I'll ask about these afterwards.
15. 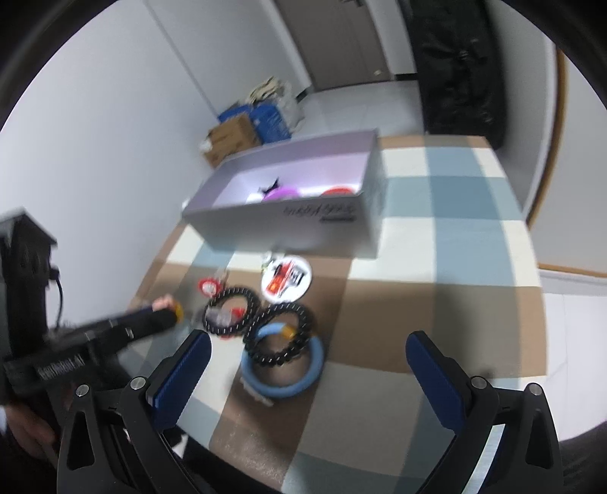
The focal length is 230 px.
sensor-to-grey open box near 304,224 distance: 162 mm
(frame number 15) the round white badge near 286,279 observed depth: 181 mm
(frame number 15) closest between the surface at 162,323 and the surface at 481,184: the surface at 162,323
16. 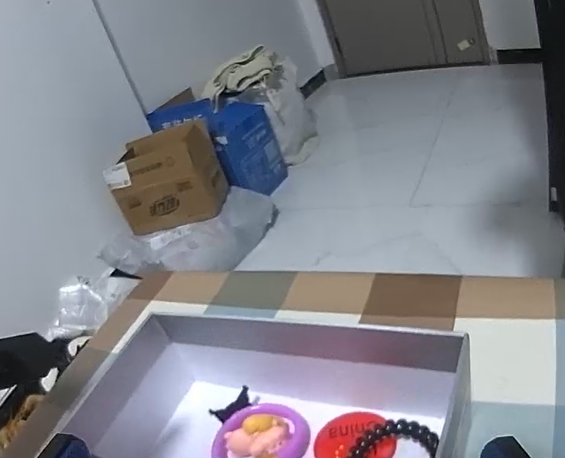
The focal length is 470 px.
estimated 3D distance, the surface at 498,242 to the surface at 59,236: 1057 mm
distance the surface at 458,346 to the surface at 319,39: 2485 mm
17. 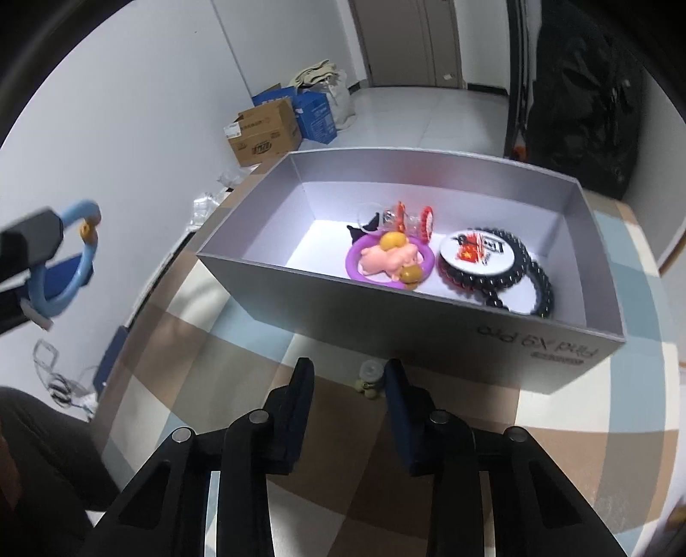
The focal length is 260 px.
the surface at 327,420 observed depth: 118 mm
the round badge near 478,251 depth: 123 mm
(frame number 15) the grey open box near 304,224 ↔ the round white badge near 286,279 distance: 46 mm
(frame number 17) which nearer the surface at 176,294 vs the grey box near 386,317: the grey box near 386,317
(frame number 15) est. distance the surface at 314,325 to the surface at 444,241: 114 mm
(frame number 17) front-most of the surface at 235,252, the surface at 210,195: the surface at 235,252
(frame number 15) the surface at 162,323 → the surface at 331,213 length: 138 mm
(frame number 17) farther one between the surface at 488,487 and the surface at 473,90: the surface at 473,90
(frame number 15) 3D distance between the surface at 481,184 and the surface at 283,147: 202 mm
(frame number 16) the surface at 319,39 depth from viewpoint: 2405 mm
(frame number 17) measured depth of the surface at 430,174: 133 mm
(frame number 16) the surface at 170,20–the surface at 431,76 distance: 1272 mm
